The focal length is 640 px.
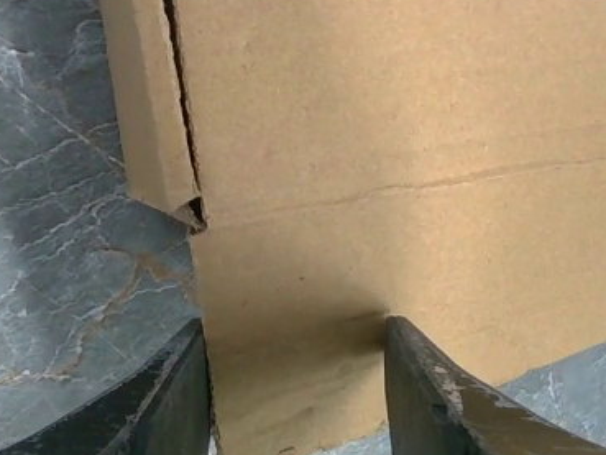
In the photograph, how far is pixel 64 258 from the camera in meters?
0.168

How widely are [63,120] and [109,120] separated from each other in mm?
12

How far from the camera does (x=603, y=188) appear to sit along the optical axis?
0.174 metres

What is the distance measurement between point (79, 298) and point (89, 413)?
3.30 inches

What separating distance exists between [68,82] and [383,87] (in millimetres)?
83

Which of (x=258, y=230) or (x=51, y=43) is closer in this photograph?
(x=258, y=230)

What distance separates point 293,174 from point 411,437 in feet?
0.189

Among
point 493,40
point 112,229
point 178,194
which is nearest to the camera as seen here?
point 178,194

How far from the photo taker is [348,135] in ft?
0.453

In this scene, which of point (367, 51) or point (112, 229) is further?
point (112, 229)

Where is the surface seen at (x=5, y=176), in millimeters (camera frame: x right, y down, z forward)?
(-75, -13, 162)

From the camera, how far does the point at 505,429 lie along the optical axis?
0.084 m

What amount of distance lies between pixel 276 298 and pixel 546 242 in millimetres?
77

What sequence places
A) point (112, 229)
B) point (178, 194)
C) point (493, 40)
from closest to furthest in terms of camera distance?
1. point (178, 194)
2. point (493, 40)
3. point (112, 229)

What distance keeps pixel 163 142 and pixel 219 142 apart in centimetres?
1.1

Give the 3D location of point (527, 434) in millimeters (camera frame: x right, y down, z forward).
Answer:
(29, 27, 81)

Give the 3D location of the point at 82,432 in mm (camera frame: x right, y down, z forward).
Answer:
(-29, 27, 84)

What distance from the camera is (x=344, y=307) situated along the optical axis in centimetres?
14.6

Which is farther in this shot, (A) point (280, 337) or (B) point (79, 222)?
(B) point (79, 222)

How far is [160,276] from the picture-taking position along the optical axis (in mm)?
178

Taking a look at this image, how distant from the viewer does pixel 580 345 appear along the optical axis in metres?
0.187

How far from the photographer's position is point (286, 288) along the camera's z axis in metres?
0.138

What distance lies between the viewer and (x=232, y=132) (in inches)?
5.01
